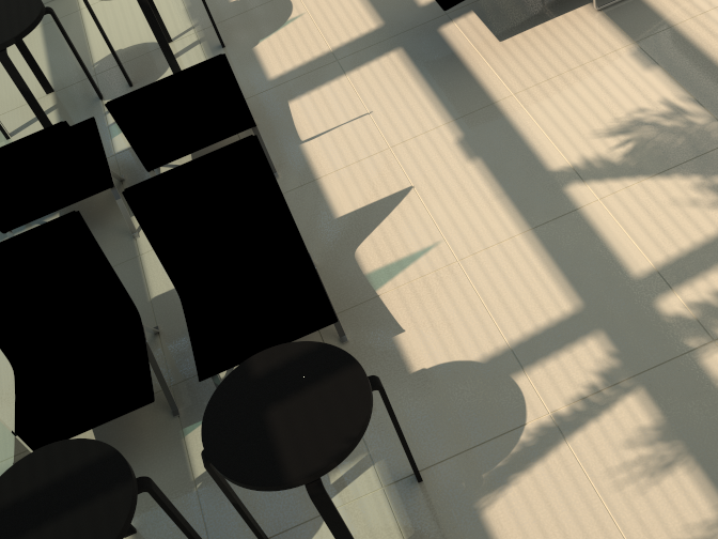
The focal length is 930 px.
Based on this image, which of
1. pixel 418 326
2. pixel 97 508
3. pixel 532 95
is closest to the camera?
pixel 97 508

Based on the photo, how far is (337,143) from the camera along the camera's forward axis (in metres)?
5.97

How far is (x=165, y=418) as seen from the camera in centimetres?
474

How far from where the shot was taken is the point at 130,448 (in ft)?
15.3

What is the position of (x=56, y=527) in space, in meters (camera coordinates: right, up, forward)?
(-1.13, -0.96, 3.44)

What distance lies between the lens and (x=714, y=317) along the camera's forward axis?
4.24m

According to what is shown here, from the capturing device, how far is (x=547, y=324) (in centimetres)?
448

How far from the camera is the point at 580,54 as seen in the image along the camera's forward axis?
593 centimetres

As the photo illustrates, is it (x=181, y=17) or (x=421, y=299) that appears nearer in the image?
(x=421, y=299)

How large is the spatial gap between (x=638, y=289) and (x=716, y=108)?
139 centimetres

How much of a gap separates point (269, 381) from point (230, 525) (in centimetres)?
91

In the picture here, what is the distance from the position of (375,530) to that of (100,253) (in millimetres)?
1980

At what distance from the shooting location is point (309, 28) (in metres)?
7.03

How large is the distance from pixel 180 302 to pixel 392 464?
70.5 inches

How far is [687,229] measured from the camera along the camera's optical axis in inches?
184

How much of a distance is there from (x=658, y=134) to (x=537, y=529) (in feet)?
8.28

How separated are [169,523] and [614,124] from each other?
327 centimetres

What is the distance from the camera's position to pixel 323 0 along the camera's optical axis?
7.25 metres

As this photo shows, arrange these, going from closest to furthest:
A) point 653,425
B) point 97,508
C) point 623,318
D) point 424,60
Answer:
point 97,508 < point 653,425 < point 623,318 < point 424,60

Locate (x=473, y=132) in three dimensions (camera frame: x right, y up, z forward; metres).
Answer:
(0.69, 0.81, 5.68)

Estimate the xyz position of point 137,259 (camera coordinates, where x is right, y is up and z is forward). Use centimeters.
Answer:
(-132, 5, 571)

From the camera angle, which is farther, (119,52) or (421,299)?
(119,52)

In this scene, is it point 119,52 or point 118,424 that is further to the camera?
point 119,52
